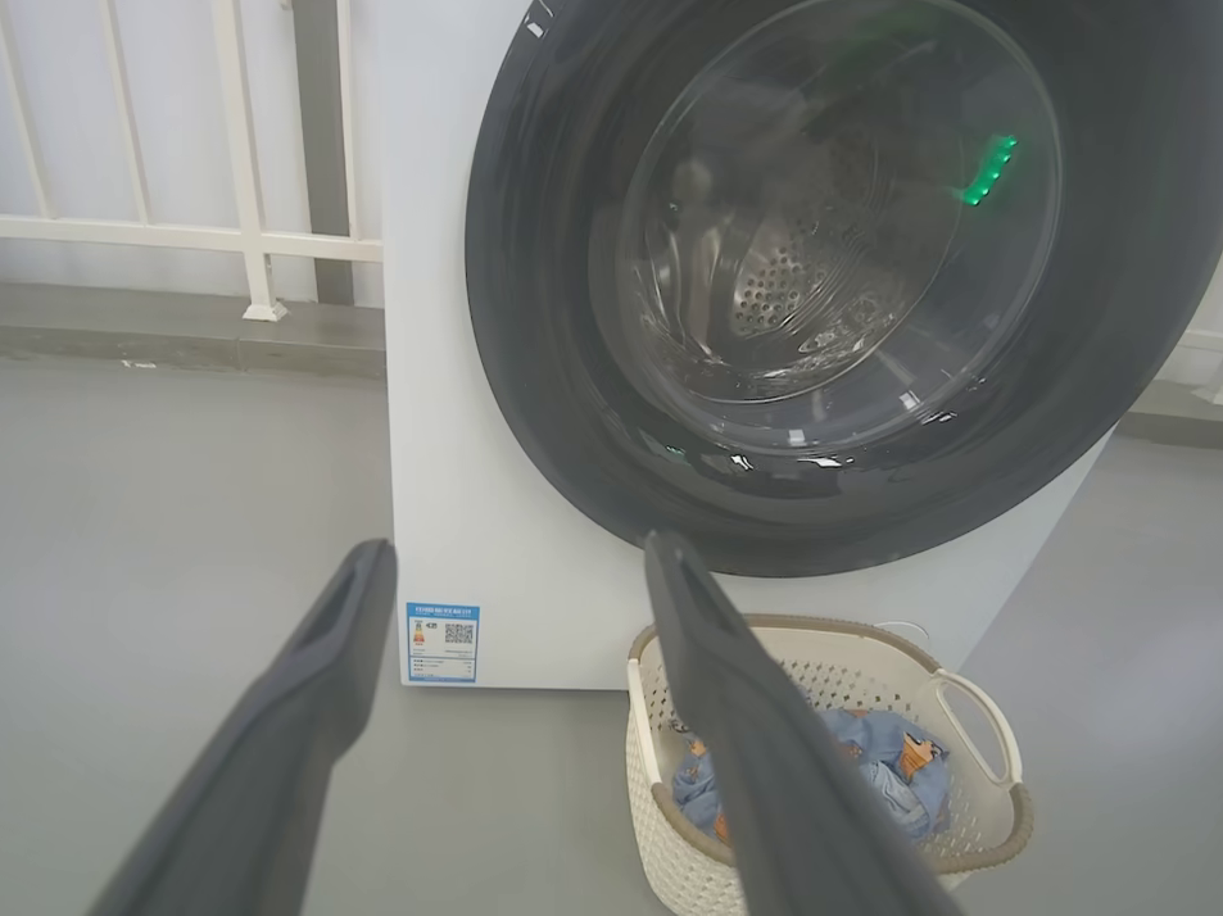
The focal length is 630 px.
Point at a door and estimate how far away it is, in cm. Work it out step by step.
Location: (551, 379)
Opposite edges: (467, 284), (1205, 284)
Apparent size = 1205 - 467 = 738 px
Real size: about 48.5 cm
Distance from the camera = focal length * real size / apparent size = 630 * 48.5 / 738 = 41.4 cm
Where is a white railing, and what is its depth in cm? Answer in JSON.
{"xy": [40, 225], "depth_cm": 121.9}
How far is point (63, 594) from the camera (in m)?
0.736
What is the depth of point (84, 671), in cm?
64.9
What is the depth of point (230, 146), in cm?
120.1
